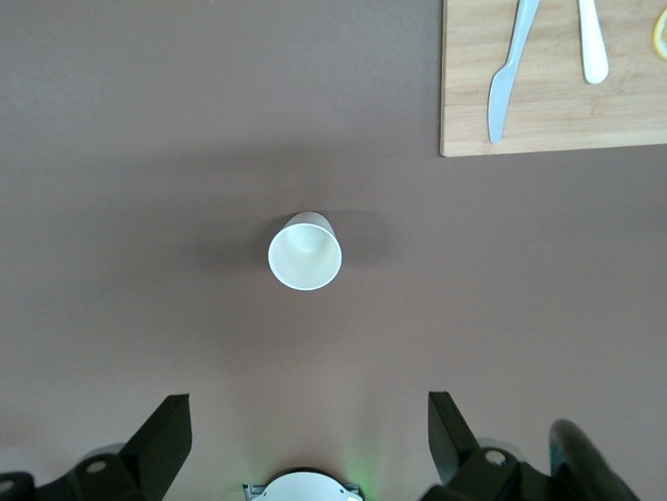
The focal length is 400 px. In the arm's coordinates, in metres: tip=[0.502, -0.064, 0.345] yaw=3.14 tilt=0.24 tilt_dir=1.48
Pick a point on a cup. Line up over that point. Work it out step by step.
Cup: at (304, 251)
Going straight down, the gripper lands at: (329, 202)
Gap right in the picture ≈ -0.030 m
Gap up in the picture ≈ -0.057 m
Picture right, in the arm's axes = (cos(yaw), sin(yaw)) = (cos(3.14), sin(3.14)) = (-1.000, 0.002)
Picture up, in the arm's axes = (-sin(yaw), cos(yaw)) = (-0.002, -1.000)
Move = gap right × picture right + gap up × picture up = -0.030 × (-1.000, 0.002) + (-0.057) × (-0.002, -1.000) = (0.030, 0.057) m
Target = tip + move = (0.502, -0.064) + (0.030, 0.057) = (0.532, -0.007) m
Length of the move = √(0.030² + 0.057²) = 0.064 m
Already lined up (within 0.02 m)? 0.064 ≥ 0.02, so no
